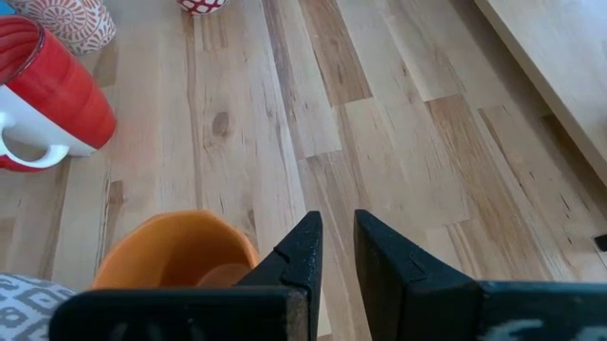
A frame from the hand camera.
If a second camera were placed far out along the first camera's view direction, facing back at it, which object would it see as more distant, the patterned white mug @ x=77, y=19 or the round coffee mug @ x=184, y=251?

the round coffee mug

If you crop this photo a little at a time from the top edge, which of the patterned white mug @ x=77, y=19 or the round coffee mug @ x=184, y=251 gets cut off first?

the patterned white mug

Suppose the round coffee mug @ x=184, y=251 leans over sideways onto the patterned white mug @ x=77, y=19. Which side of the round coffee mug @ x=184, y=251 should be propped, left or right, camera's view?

left

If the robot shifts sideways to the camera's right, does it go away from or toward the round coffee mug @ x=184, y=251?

away from

